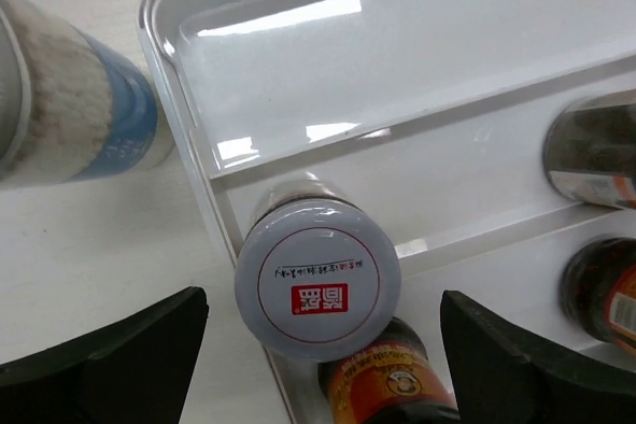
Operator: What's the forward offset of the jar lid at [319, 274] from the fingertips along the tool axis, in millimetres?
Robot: Around 7 mm to go.
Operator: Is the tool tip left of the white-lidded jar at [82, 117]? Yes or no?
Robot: no
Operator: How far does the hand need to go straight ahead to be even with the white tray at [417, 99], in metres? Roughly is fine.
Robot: About 0.13 m, forward only.
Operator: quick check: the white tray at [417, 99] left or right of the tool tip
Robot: Confirmed: right.
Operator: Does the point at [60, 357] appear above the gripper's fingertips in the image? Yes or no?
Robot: No.
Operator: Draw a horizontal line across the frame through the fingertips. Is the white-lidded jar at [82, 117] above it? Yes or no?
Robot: Yes.
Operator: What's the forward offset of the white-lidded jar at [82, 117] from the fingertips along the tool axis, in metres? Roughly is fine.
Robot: 0.03 m.
